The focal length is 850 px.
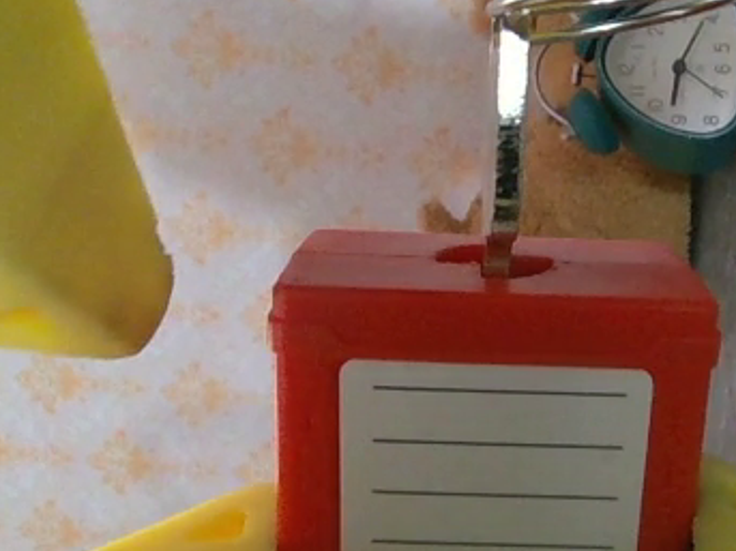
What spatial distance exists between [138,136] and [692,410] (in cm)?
65.2

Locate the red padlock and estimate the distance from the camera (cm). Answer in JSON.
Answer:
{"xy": [492, 483], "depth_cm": 7.3}

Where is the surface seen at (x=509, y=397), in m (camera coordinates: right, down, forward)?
(0.012, 0.010, 0.071)

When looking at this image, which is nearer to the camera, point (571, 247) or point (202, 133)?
point (571, 247)

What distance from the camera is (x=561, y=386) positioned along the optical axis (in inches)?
2.78

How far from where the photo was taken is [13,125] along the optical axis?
0.255ft

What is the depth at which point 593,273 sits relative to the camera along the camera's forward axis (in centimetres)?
7.6

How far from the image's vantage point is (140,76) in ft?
2.173

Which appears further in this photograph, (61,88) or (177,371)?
(177,371)

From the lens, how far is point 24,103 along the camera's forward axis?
79 millimetres

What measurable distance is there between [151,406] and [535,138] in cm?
41.8

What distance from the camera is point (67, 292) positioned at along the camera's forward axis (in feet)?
0.266

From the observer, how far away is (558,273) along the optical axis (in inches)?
2.98

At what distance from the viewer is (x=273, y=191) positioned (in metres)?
0.678

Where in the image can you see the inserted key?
[501,151]

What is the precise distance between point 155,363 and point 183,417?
52 millimetres

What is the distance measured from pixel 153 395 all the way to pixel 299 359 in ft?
2.290

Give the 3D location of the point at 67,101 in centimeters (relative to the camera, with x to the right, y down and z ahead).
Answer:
(-2.9, -1.7, 8.6)

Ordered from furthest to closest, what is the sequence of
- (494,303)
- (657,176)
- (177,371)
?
(177,371)
(657,176)
(494,303)
